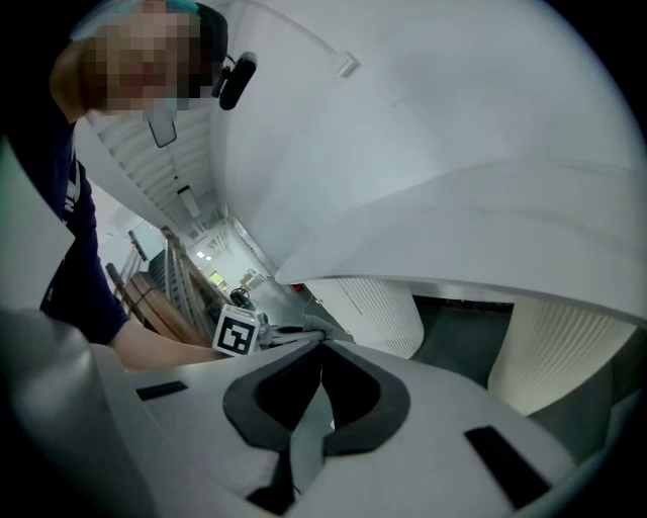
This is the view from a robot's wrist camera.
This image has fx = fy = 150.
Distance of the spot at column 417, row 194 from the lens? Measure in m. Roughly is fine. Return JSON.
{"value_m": 0.44}
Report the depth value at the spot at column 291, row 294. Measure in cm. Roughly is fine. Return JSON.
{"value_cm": 243}
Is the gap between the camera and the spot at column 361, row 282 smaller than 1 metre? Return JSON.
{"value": true}
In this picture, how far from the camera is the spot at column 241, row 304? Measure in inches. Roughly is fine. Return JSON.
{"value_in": 125}
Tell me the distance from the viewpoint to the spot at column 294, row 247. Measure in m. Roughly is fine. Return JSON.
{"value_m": 1.69}
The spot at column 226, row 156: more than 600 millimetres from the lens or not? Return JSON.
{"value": true}
